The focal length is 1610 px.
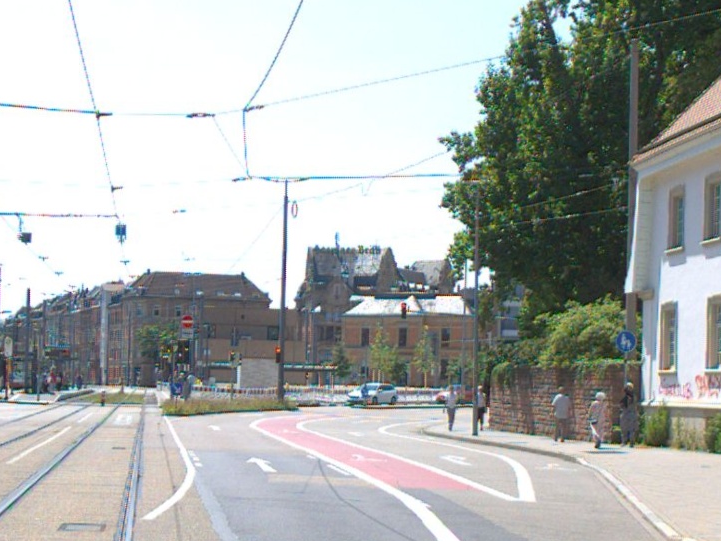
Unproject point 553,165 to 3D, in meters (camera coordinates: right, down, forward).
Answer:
(6.95, -3.58, 59.50)

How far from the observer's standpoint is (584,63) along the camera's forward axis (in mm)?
60664

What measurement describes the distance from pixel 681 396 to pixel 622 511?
2161cm

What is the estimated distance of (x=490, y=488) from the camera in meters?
27.2

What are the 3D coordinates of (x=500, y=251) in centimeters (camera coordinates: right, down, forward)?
(526, -64, 6174)

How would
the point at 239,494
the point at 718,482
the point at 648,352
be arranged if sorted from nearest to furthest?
the point at 239,494 < the point at 718,482 < the point at 648,352

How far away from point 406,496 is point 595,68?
1537 inches

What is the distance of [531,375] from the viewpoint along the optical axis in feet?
192

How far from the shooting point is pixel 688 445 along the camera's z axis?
4378cm

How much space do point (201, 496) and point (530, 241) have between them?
41149 mm

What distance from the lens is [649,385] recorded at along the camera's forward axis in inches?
1888

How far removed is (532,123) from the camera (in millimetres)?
59551

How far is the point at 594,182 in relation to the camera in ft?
198

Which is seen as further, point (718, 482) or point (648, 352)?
point (648, 352)

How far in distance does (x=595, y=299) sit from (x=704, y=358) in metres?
11.6

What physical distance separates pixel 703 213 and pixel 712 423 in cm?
562

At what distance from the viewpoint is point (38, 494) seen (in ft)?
65.9

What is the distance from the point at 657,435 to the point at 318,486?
22917 millimetres

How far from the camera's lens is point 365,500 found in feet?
73.0

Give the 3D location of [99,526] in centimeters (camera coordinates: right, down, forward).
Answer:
(-263, 246, 1608)

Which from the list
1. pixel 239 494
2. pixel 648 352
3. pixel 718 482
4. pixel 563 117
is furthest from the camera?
pixel 563 117
